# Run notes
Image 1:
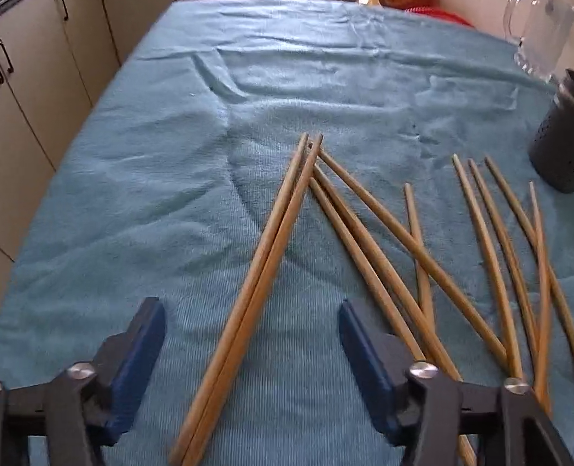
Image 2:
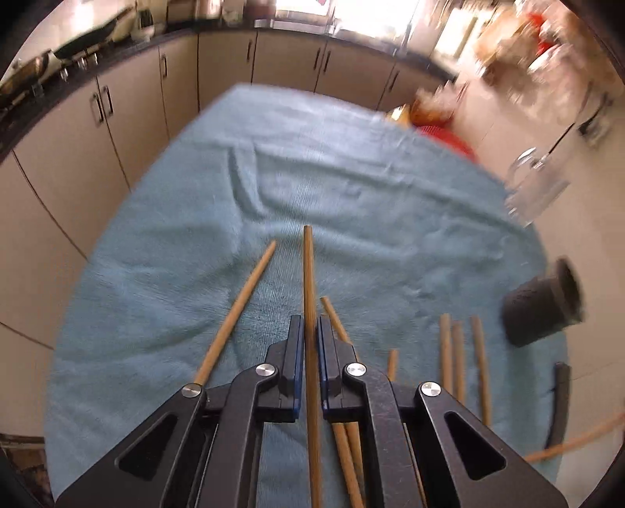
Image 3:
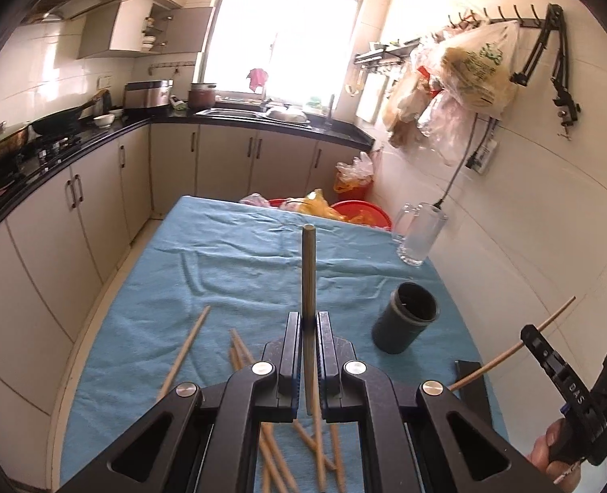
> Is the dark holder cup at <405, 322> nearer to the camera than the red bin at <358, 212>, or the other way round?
the dark holder cup
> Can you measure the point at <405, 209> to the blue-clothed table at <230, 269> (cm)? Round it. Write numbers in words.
forty-three centimetres
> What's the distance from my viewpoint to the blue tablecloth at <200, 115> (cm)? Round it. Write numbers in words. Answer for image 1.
twenty-seven centimetres
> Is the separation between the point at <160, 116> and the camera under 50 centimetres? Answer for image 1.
yes
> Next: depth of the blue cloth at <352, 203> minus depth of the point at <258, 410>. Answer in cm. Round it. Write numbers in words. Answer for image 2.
eighteen centimetres
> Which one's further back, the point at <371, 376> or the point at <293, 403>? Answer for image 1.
the point at <293, 403>
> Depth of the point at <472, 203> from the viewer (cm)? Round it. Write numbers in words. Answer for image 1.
twenty-three centimetres
